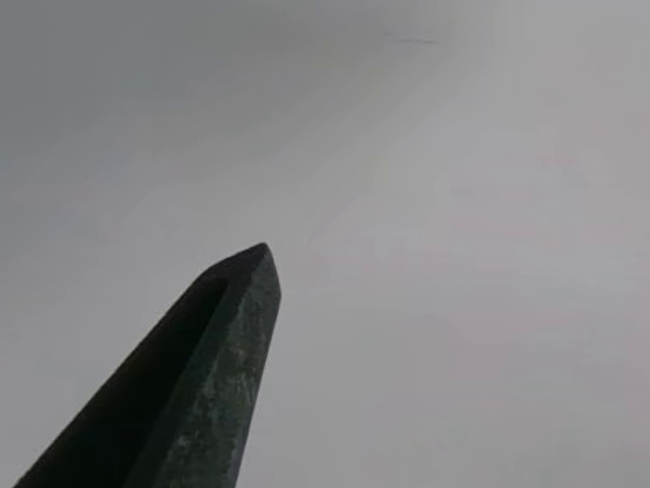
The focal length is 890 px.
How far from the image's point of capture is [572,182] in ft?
0.865

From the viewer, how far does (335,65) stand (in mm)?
270

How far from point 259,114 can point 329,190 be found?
29 mm

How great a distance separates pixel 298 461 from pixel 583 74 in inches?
5.76

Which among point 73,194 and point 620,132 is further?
point 73,194

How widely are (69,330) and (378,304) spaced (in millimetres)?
91

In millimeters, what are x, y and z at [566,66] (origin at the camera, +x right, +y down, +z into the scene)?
(72, -54, 262)

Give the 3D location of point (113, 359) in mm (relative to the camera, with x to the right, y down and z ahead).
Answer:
(-61, 35, 283)

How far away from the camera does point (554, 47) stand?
0.860 feet

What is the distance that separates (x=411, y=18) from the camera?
0.876ft

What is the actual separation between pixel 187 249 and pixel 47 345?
0.164 ft

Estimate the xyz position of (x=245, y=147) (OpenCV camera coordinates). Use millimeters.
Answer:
(-22, -28, 275)

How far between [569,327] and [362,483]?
8.0cm

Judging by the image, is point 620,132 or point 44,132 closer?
point 620,132

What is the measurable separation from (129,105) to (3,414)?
9.9 centimetres

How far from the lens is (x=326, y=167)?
0.893ft

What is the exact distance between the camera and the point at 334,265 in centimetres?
27.3

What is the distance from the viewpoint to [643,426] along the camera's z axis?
265 millimetres

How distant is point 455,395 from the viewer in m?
0.271

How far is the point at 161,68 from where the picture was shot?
276 mm
